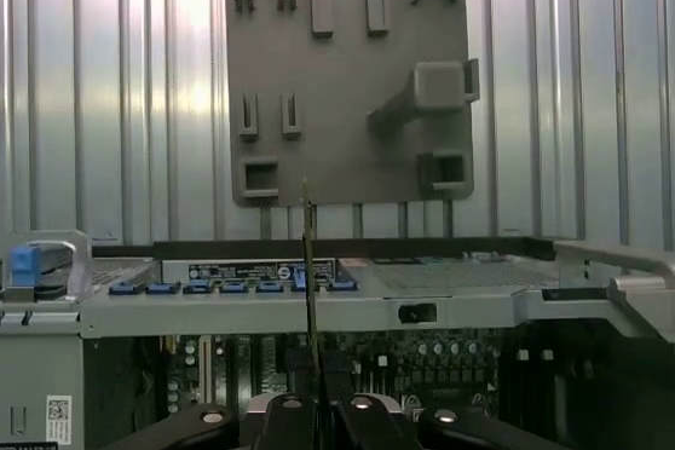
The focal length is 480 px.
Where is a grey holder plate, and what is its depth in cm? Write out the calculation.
Location: (353, 80)
Edges: (228, 79), (477, 70)
Apparent span = sqrt((477 - 228)^2 + (79 - 70)^2) = 249 px
Actual span: about 20.1 cm
Depth = focal length * actual span / apparent span = 480 * 20.1 / 249 = 38.7 cm
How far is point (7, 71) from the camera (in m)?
0.409
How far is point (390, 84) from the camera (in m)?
0.407
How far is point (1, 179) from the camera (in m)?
0.407
